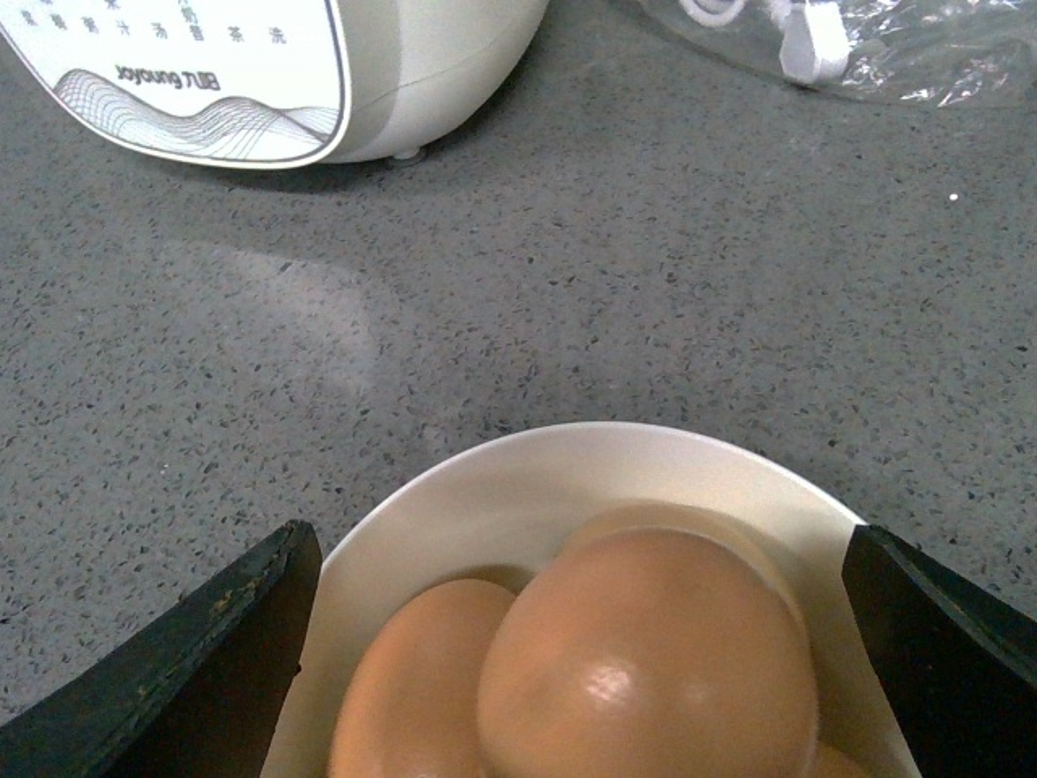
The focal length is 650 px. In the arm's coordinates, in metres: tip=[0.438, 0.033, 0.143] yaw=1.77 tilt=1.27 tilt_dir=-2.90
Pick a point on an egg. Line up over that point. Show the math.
Egg: at (645, 657)
Where the gripper would land: (573, 575)
Gap right in the picture ~ 0.009 m
Gap up in the picture ~ -0.016 m
Picture right, in the arm's axes = (cos(yaw), sin(yaw)) = (cos(1.77), sin(1.77)) = (-0.198, 0.980)
Picture up, in the arm's axes = (-sin(yaw), cos(yaw)) = (-0.980, -0.198)
Move = gap right * picture right + gap up * picture up = 0.009 * (-0.198, 0.980) + (-0.016) * (-0.980, -0.198) = (0.014, 0.012) m
New position = tip + move = (0.438, 0.033) + (0.014, 0.012) = (0.452, 0.045) m
Distance to move = sqrt(0.014**2 + 0.012**2) = 0.018 m
Lined up already (within 0.02 m)? 0.018 < 0.02, so yes
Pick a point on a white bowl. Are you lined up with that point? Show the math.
White bowl: at (495, 511)
Where the gripper would land: (573, 575)
Gap right in the picture ~ -0.016 m
Gap up in the picture ~ 0.022 m
Picture right, in the arm's axes = (cos(yaw), sin(yaw)) = (cos(1.77), sin(1.77)) = (-0.198, 0.980)
Picture up, in the arm's axes = (-sin(yaw), cos(yaw)) = (-0.980, -0.198)
Move = gap right * picture right + gap up * picture up = -0.016 * (-0.198, 0.980) + 0.022 * (-0.980, -0.198) = (-0.018, -0.020) m
New position = tip + move = (0.438, 0.033) + (-0.018, -0.020) = (0.420, 0.013) m
Distance to move = sqrt((-0.018)**2 + (-0.020)**2) = 0.027 m
Lined up (within 0.02 m)? 0.027 >= 0.02, so no
